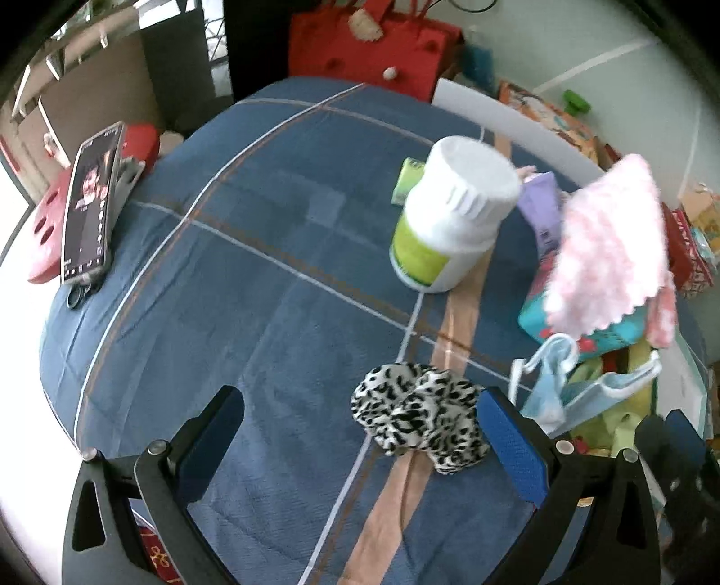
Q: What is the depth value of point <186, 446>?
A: About 6.3 cm.
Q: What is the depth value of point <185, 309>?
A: About 16.6 cm.
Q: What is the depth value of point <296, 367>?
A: About 16.3 cm.
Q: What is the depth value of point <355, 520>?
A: About 12.8 cm.
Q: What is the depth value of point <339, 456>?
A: About 14.5 cm.
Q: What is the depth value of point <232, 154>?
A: About 22.1 cm.
